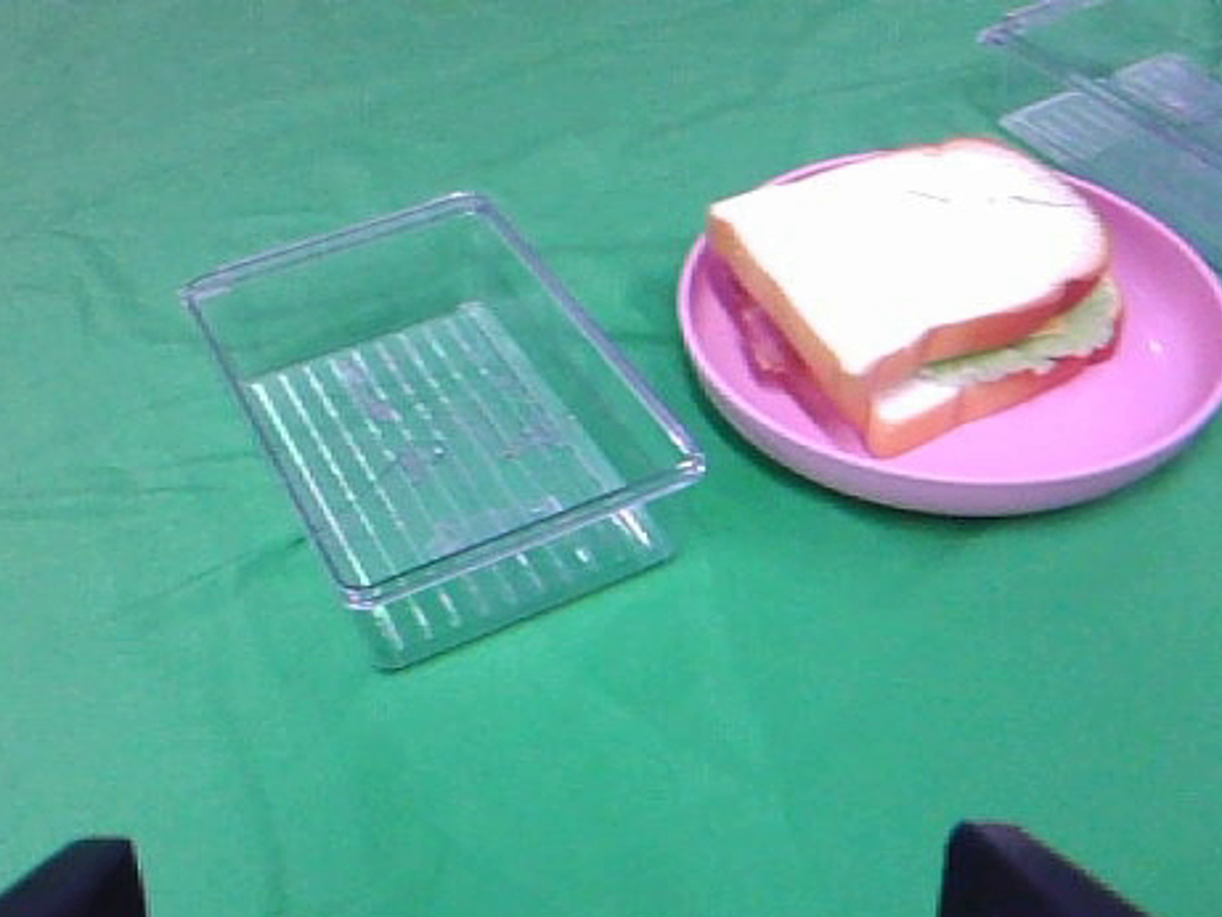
- Would moving the bread left or right bring it to the horizontal centre of the image?
= left
- is a 10 cm opening between the fingers wide enough for the bread? Write 1 for yes and 0 for no.
= 0
- Horizontally speaking, does the plate near 1074,443 need to move left or right to be in the middle of the image?
= left
- If the bread were slid to the plate near 1074,443, which way would it move in the image, down or up?
= down
